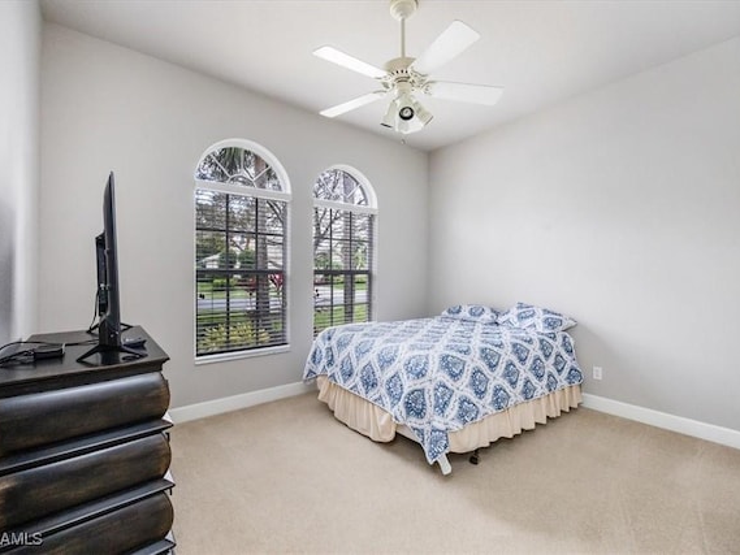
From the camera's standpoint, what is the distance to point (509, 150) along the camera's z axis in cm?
410

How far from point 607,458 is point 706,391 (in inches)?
41.1

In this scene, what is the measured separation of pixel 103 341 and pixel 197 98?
246 centimetres

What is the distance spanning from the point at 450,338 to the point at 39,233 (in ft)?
9.91

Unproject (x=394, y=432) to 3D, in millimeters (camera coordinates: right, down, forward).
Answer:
(175, 1098, 2593)

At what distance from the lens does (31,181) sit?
2.18m

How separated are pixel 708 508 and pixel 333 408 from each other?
2473 millimetres

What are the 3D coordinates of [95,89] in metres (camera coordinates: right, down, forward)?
(-2.00, -1.37, 2.65)

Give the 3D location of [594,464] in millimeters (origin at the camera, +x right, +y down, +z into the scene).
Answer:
(1484, 1235, 2412)

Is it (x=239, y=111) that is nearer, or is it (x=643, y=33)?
(x=643, y=33)

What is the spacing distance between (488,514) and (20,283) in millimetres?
2699

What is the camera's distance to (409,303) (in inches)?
190

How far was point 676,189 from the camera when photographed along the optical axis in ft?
9.67

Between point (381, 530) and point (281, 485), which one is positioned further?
point (281, 485)

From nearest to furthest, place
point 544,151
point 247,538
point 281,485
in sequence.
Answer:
point 247,538, point 281,485, point 544,151

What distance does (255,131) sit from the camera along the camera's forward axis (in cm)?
344

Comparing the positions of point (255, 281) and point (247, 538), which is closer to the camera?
point (247, 538)

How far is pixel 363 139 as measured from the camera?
4300 millimetres

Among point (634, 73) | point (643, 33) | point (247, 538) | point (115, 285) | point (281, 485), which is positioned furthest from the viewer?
point (634, 73)

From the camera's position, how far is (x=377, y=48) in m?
2.72

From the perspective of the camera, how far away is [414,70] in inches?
80.7

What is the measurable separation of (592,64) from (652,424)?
3.00 metres

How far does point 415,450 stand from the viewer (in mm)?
2603
